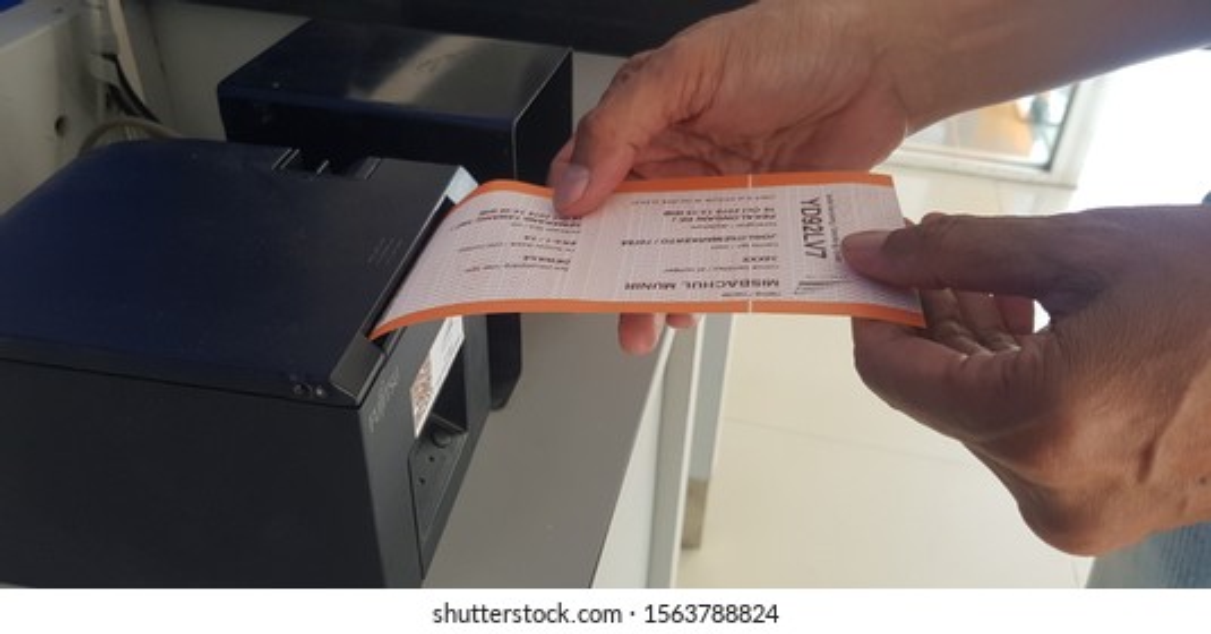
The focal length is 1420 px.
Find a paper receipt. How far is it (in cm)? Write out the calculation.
Pixel: (657, 250)
Opposite edges: (413, 268), (902, 223)
Span in pixels = √((902 - 413)² + (268 - 223)²) = 491 px
Physical span ≈ 17.5 cm
Distance = focal length · physical span / span in pixels = 1420 · 17.5 / 491 = 50.6 cm
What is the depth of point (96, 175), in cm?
51.8
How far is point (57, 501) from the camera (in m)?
0.486
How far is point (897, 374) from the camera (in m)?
0.477
